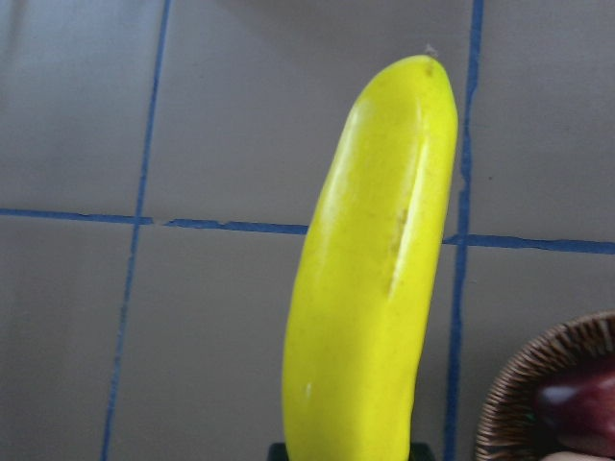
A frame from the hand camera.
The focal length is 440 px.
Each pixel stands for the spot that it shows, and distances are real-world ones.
point [160, 152] → point [471, 431] length:
47 centimetres
point [471, 431] depth value:
38 centimetres
depth of point [160, 152]:
57 centimetres
farther of point [381, 44] and point [46, 434]:
point [46, 434]
point [234, 144] depth from viewpoint:
52 centimetres
point [557, 104] z distance from camera:
39 centimetres
